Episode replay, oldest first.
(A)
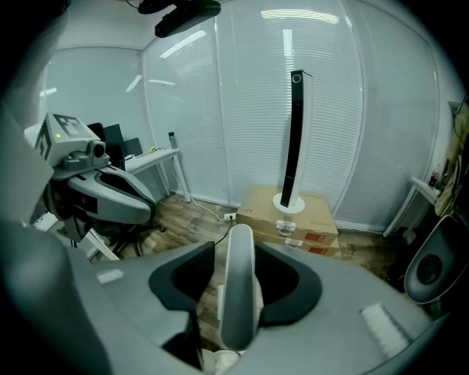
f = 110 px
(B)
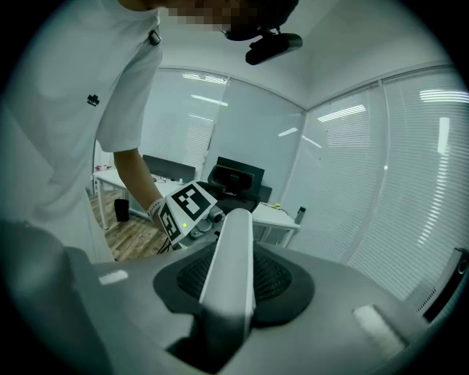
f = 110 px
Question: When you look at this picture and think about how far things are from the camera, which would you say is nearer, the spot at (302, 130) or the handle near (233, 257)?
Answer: handle near (233, 257)

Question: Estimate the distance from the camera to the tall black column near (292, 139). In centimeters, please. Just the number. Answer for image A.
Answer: 54.2

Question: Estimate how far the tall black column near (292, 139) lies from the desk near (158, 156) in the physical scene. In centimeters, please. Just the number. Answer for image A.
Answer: 118.6

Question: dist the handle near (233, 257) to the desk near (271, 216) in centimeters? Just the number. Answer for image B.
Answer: 121.9

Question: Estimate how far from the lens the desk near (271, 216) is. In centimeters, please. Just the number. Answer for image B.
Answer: 118.9

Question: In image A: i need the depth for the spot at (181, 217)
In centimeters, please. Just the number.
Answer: 130.0

